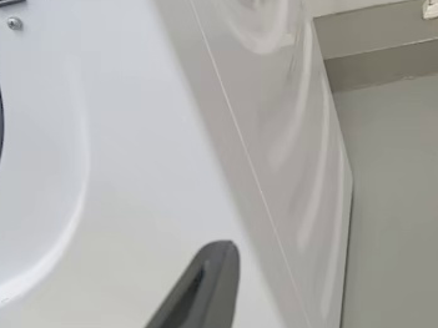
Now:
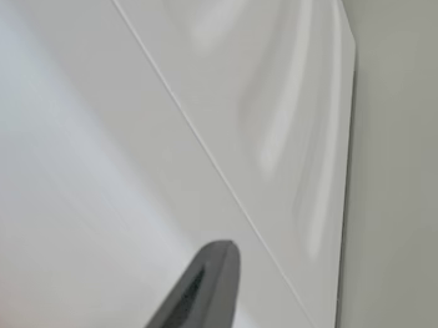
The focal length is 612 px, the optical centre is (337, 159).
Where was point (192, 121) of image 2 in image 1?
[268, 208]
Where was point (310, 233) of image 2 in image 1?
[323, 302]
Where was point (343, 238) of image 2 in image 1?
[343, 317]
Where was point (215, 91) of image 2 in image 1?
[278, 193]
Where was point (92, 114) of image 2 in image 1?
[231, 193]
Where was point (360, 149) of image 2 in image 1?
[356, 254]
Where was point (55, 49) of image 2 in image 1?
[221, 158]
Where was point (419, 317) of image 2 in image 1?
out of view
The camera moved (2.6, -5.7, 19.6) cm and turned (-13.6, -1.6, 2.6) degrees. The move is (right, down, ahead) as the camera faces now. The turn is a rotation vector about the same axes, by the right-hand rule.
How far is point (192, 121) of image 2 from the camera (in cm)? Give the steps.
Match in image 1: (268, 208)
Lens distortion: small
Without the rotation = (268, 208) rotated by (13.6, 1.6, -2.6) degrees = (284, 65)
Shift in x = 284 - 192 = 92 px
Pixels from centre = 284 - 337 = -53 px
Depth = (focal length · move right - pixels from centre · move ahead) / shift = (612 · 2.6 - (-53) · 19.6) / 92 = (1591.2 - (-1038.8)) / 92 = 2630 / 92 = 28.6 cm
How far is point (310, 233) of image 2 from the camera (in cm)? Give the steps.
Match in image 1: (323, 302)
Lens distortion: small
Without the rotation = (323, 302) rotated by (13.6, 1.6, -2.6) degrees = (343, 154)
Shift in y = 154 - 233 = -79 px
Pixels from centre = 154 - 159 = -5 px
Depth = (focal length · move down - pixels from centre · move ahead) / shift = (612 · (-5.7) - (-5) · 19.6) / (-79) = (-3488.4 - (-98)) / (-79) = -3390.4 / (-79) = 42.9 cm
